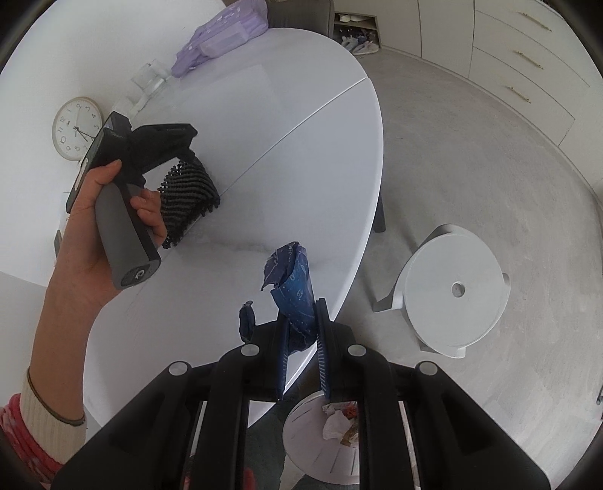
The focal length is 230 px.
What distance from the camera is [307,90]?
0.288m

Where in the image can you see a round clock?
(77, 128)

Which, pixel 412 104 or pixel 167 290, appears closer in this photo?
pixel 167 290

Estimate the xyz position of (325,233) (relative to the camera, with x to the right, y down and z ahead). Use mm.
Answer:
(23, -14, 213)

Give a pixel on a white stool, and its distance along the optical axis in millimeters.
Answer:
[452,290], 428 millimeters

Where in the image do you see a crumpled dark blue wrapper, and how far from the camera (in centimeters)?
(294, 283), 10.3 centimeters

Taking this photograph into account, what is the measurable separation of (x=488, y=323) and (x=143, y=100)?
1.219m

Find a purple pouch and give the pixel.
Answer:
(222,34)

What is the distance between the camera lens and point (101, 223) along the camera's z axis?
10.6 centimetres

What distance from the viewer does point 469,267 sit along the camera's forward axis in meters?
0.425

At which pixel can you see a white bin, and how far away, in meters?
(308, 444), 0.409 meters

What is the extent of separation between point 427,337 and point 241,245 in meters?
0.424

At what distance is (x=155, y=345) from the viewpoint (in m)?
0.242

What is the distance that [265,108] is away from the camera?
0.303m

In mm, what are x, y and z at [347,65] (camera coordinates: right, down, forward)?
(76, -299, 286)

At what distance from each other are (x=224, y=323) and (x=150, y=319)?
0.131 meters

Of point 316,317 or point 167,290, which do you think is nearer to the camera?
point 316,317

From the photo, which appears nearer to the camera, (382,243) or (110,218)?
(110,218)

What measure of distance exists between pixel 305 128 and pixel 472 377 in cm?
102.7

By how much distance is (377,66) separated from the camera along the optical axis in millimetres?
1294

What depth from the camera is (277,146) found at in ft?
0.877

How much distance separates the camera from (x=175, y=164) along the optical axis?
0.336 meters
